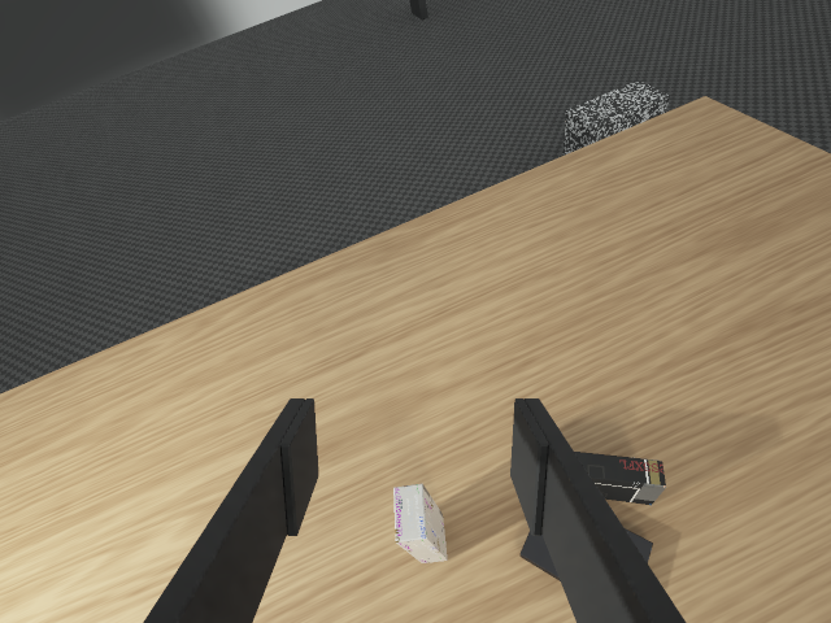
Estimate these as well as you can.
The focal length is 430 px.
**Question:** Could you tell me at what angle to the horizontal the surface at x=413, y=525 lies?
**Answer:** 0°

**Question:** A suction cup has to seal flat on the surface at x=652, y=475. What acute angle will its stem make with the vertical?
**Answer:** 0°

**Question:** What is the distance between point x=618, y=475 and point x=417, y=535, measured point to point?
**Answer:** 148mm

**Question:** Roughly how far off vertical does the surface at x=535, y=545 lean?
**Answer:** 90°

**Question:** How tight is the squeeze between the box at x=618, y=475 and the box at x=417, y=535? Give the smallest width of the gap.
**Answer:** 98mm

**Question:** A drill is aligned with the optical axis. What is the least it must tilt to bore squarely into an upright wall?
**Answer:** 50°

